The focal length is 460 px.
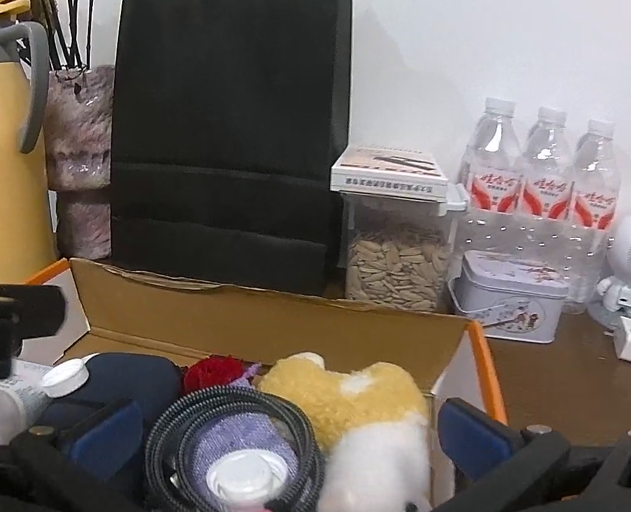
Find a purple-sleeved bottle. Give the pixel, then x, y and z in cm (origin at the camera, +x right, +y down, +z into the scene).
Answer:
(240, 448), at (-3.9, 10.1, 22.7)

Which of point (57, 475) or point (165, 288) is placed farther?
point (165, 288)

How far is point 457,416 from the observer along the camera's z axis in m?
0.116

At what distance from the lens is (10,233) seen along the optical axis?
0.380 meters

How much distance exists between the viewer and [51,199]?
521 mm

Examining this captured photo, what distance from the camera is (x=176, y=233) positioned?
0.489m

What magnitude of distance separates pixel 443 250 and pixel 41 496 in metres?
0.407

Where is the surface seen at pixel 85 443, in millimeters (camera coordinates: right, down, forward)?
(-51, 41, 88)

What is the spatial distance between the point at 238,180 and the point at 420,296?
21.4 centimetres

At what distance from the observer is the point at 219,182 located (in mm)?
462

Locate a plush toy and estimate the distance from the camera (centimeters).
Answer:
(368,426), 22.5 centimeters

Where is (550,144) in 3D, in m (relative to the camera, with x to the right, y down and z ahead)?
(0.259, -0.126, 0.457)

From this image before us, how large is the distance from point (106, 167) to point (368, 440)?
1.413ft

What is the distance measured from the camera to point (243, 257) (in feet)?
1.566

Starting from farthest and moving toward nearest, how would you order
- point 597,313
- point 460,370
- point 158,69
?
point 597,313, point 158,69, point 460,370

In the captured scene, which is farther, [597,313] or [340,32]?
[597,313]

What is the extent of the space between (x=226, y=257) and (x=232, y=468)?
295mm

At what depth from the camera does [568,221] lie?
45.7 centimetres

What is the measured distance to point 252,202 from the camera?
46.0 centimetres
